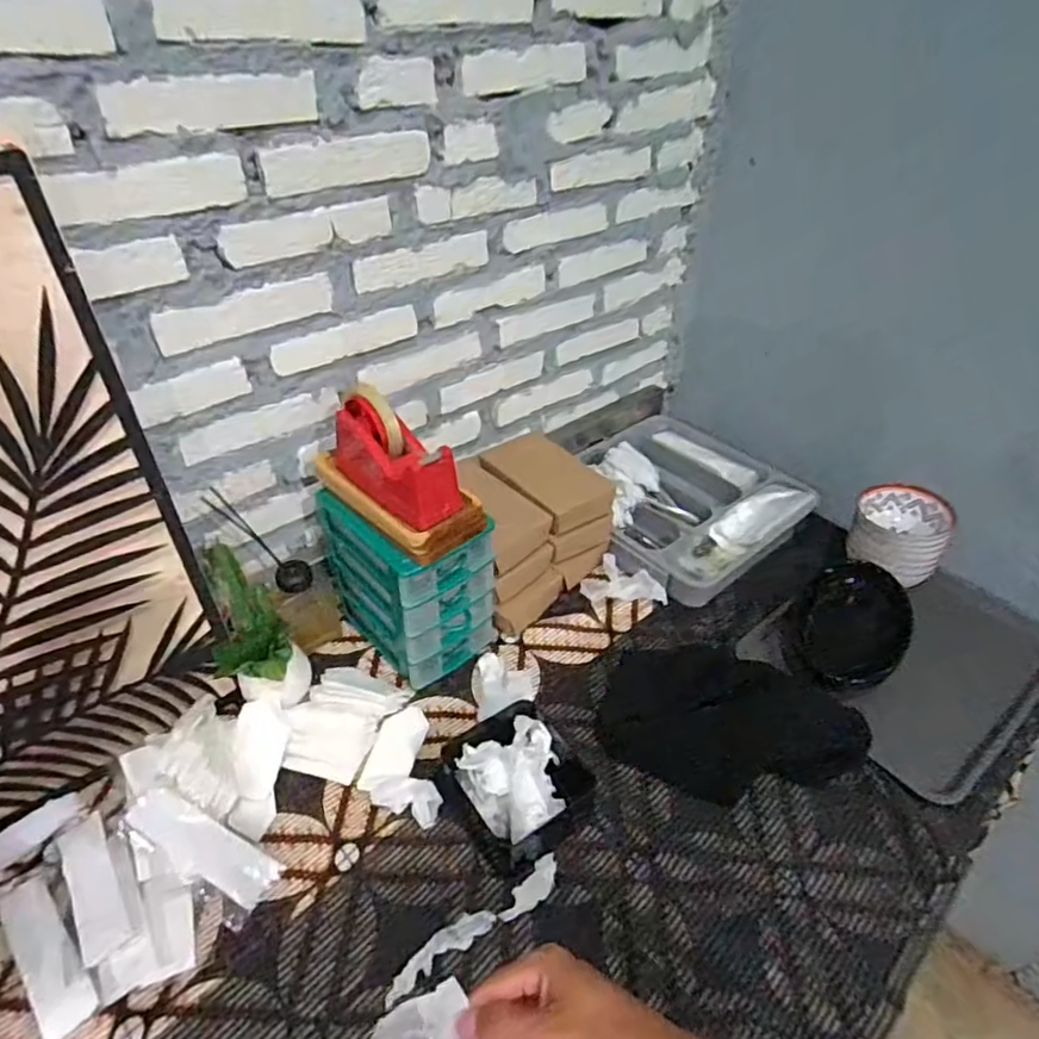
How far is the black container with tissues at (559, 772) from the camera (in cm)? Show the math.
Opposite edges: (471, 728), (558, 845)
True size ≈ 15.4 cm
Size in the image = √((558 − 471)² + (845 − 728)²) = 146 px
Focal length ≈ 670 px
Depth = focal length × true size ÷ size in the image = 670 × 15.4 ÷ 146 = 70.7 cm
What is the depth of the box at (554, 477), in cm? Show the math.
Opposite edges: (479, 456), (611, 515)
True size ≈ 21.2 cm
Size in the image = √((611 − 479)² + (515 − 456)²) = 145 px
Depth = focal length × true size ÷ size in the image = 670 × 21.2 ÷ 145 = 98.0 cm
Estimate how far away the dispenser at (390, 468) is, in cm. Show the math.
Opposite edges: (336, 411), (461, 508)
True size ≈ 17.1 cm
Size in the image = √((461 − 336)² + (508 − 411)²) = 158 px
Depth = focal length × true size ÷ size in the image = 670 × 17.1 ÷ 158 = 72.5 cm
